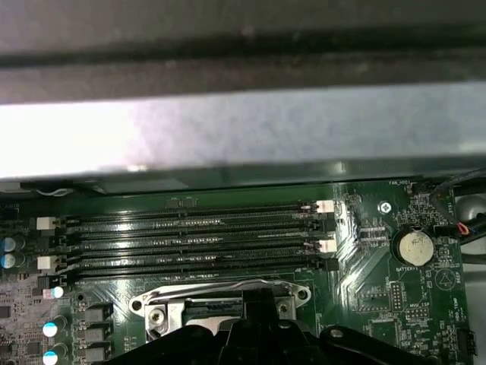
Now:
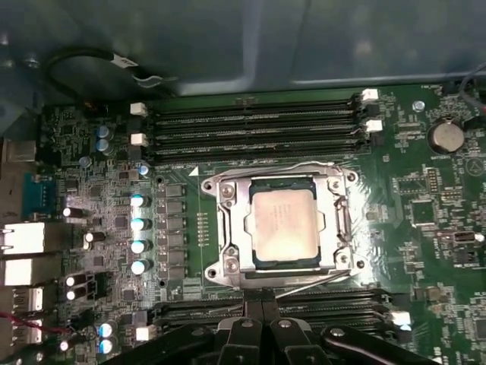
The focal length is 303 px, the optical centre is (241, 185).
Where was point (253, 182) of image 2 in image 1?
[187, 304]
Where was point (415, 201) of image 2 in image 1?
[375, 320]
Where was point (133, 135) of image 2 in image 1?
[40, 258]
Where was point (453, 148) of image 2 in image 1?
[421, 262]
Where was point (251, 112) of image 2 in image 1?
[187, 217]
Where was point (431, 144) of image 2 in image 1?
[397, 254]
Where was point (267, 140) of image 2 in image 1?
[206, 250]
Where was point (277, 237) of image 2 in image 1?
out of view
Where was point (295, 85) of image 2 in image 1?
[239, 185]
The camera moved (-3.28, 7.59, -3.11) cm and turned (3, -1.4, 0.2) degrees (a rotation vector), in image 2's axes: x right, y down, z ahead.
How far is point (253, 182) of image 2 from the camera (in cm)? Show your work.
Same point in image 1: (187, 304)
Lens distortion: small
Without the rotation = (187, 304) rotated by (-3, 1.4, -0.2) degrees = (194, 322)
Disparity in y = 322 - 182 = 140 px
Pixels from centre = 322 - 185 = 137 px
Depth = (focal length * move down - pixels from centre * move ahead) / disparity = (303 * 7.59 - 137 * (-3.11)) / 140 = (2299.77 - (-426.07)) / 140 = 2725.84 / 140 = 19.5 cm
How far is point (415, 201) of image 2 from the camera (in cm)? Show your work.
Same point in image 1: (375, 320)
Lens distortion: small
Without the rotation = (375, 320) rotated by (-3, 1.4, -0.2) degrees = (388, 341)
Disparity in y = 341 - 201 = 140 px
Pixels from centre = 341 - 185 = 156 px
Depth = (focal length * move down - pixels from centre * move ahead) / disparity = (303 * 7.59 - 156 * (-3.11)) / 140 = (2299.77 - (-485.16)) / 140 = 2784.93 / 140 = 19.9 cm
